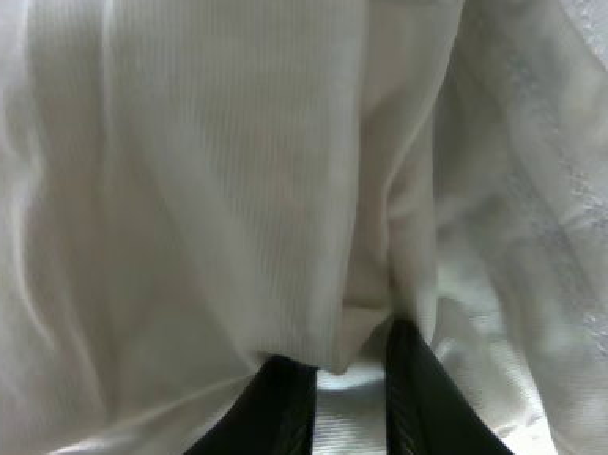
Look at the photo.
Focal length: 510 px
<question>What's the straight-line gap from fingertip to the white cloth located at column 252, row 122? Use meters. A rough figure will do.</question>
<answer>0.05</answer>
